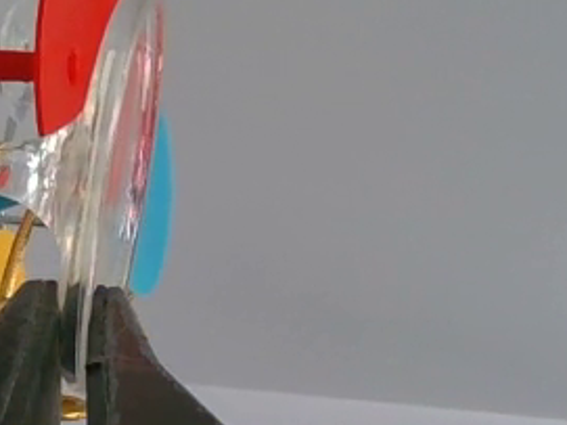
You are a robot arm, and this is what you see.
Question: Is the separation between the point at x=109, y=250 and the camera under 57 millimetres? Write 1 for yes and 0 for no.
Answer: 0

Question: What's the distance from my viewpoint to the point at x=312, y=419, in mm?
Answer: 1195 millimetres or so.

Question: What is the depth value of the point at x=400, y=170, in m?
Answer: 0.835 metres.

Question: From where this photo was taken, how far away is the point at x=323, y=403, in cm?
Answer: Somewhere near 120.5 centimetres.

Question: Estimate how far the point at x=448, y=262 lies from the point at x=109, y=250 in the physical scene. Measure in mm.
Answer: Straight line: 823 millimetres.

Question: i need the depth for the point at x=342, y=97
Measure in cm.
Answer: Looks like 76.5 centimetres.

